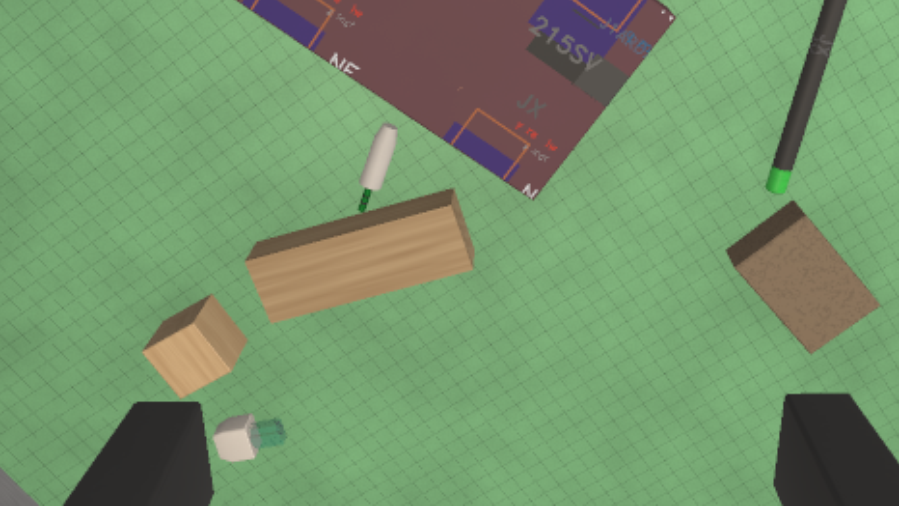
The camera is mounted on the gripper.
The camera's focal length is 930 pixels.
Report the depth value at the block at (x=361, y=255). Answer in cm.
It's 42.6 cm away.

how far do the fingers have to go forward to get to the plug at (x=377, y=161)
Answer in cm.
The plug at (x=377, y=161) is 29.9 cm ahead.

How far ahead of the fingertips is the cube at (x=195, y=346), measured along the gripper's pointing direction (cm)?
Estimated 27.9 cm.

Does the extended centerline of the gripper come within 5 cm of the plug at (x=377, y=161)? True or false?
false

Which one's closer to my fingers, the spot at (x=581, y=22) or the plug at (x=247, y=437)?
closer: the spot at (x=581, y=22)

